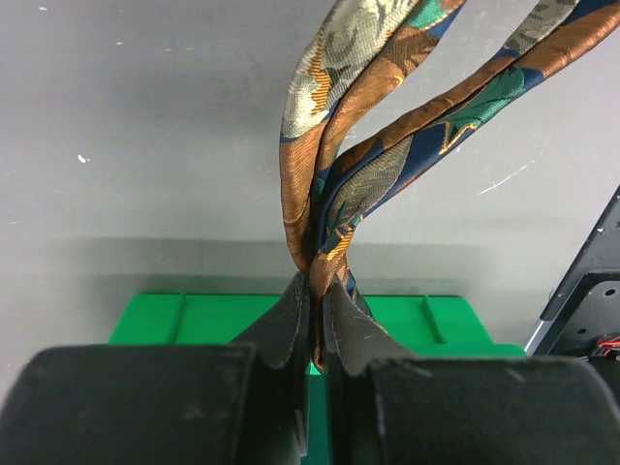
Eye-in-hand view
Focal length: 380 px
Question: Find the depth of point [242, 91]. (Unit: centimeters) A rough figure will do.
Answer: 17 centimeters

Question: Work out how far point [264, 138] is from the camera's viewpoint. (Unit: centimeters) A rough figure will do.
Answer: 18 centimeters

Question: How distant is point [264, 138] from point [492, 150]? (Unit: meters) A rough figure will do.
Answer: 0.12 meters

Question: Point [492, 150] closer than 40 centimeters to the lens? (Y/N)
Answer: Y

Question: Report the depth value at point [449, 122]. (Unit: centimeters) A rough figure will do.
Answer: 9 centimeters

